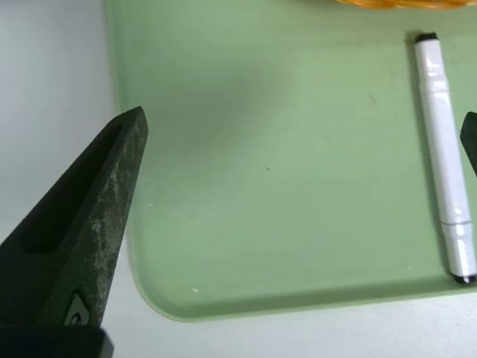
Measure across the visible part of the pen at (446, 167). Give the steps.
Actual span: about 15.2 cm
Edge pixels: (423, 34), (466, 283)
Span in pixels = sqrt((466 - 423)^2 + (283 - 34)^2) = 253 px
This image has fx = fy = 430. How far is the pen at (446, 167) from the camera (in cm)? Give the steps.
Depth = focal length * actual span / span in pixels = 430 * 15.2 / 253 = 25.8 cm
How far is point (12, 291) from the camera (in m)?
0.067
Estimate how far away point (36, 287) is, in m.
0.068
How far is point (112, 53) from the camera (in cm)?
27.4
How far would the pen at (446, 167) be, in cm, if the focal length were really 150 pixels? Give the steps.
Depth = focal length * actual span / span in pixels = 150 * 15.2 / 253 = 9.0 cm
